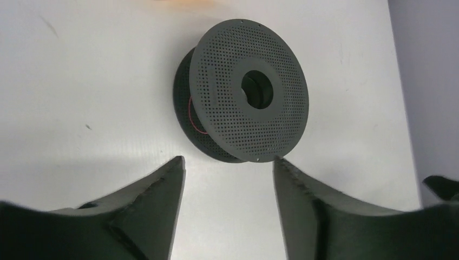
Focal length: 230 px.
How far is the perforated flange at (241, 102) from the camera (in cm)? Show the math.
Physical span ~ 19.3 cm
Opposite edges: (241, 19), (241, 161)
Span in pixels = 161 - 19 = 142 px
Depth = focal length * physical span / span in pixels = 230 * 19.3 / 142 = 31.3 cm
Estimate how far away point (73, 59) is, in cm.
27.0
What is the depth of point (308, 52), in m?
0.48
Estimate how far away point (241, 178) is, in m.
0.36
